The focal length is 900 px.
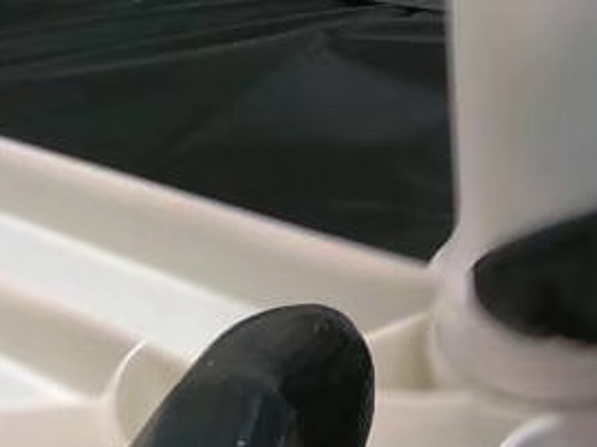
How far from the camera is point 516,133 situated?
14.6 centimetres

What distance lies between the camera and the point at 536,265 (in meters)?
0.146

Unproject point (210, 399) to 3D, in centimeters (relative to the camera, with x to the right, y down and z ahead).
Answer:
(-0.7, 1.5, 7.5)

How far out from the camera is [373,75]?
350 mm

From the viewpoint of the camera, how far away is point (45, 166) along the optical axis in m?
0.286

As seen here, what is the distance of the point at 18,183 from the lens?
11.50 inches

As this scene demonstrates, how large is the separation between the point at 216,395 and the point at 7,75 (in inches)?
13.97

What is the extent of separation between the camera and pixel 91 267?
265mm

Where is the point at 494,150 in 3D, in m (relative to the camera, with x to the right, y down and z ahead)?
(0.033, -0.012, 0.150)

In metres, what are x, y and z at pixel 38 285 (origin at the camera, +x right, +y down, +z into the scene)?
(-0.072, 0.018, 0.264)

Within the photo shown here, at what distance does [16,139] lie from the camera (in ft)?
1.105

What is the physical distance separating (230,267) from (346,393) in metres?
0.150

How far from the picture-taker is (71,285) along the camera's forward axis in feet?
0.853

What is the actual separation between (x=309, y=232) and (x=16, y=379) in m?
0.084

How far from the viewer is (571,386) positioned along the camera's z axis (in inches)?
6.16

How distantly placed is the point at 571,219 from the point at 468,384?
0.133 ft
